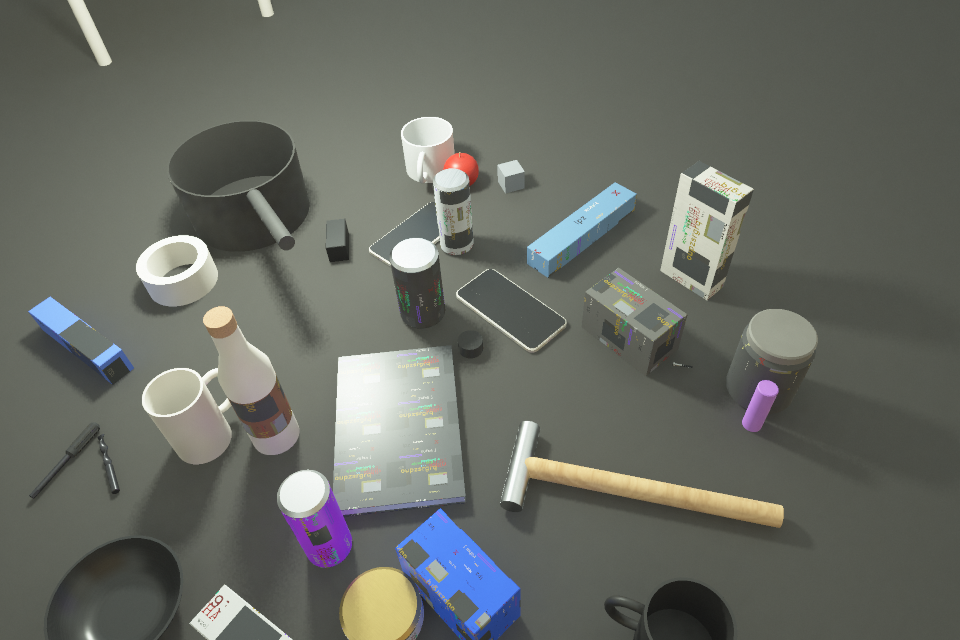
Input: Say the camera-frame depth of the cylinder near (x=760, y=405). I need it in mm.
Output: Roughly 836 mm
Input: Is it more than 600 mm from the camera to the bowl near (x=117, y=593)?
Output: Yes
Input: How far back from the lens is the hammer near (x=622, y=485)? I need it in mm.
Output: Roughly 814 mm
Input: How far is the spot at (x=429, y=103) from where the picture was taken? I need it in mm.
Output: Roughly 1396 mm
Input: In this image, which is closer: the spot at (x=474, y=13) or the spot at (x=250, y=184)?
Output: The spot at (x=250, y=184)
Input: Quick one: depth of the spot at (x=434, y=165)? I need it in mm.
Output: Roughly 1205 mm
